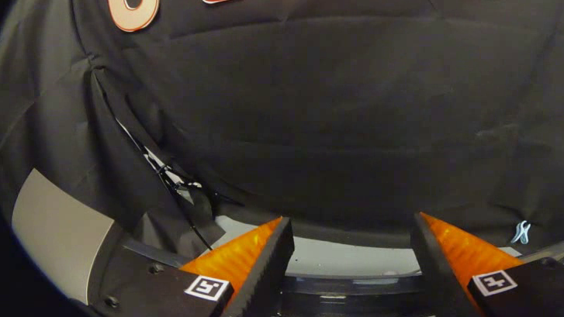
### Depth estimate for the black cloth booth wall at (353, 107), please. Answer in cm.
roughly 58.4 centimeters

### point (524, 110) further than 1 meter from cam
no

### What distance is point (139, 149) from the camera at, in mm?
roughly 920 millimeters

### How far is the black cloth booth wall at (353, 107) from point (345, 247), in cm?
roughly 78.8 centimeters

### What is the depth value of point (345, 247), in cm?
roughly 105.9 centimeters

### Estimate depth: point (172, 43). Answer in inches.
roughly 23.5 inches

